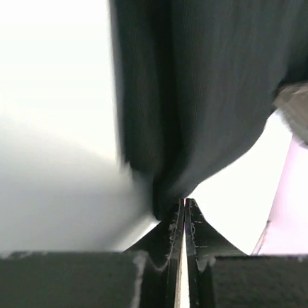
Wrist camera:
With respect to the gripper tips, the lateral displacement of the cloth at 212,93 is 1.6 centimeters right.
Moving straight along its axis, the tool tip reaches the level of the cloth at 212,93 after 3.8 centimeters.
